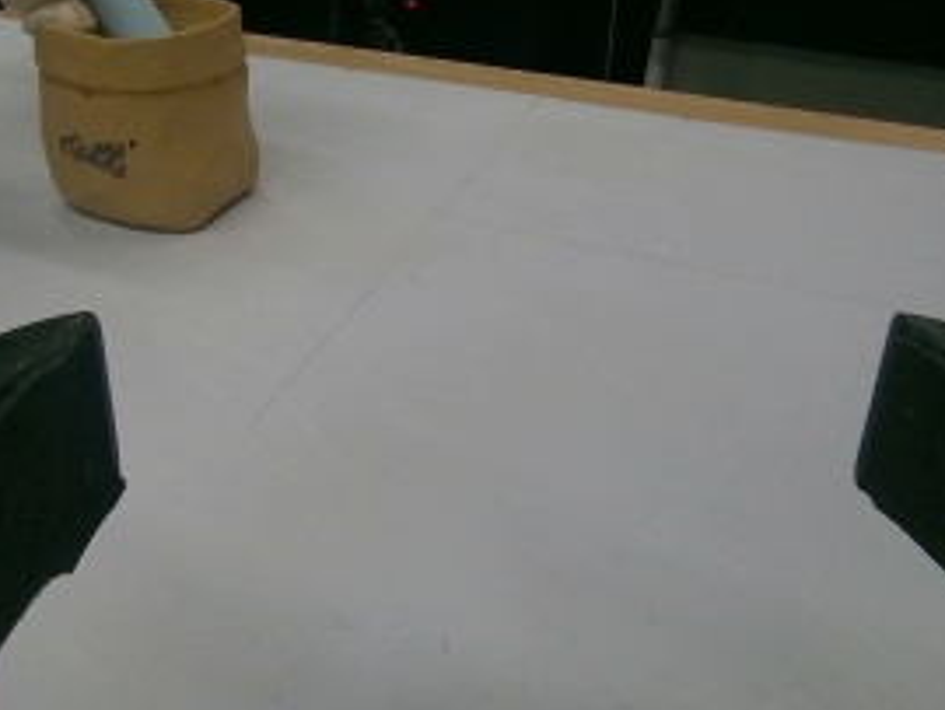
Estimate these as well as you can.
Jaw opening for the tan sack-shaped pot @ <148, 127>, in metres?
0.077

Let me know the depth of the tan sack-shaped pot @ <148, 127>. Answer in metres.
0.274

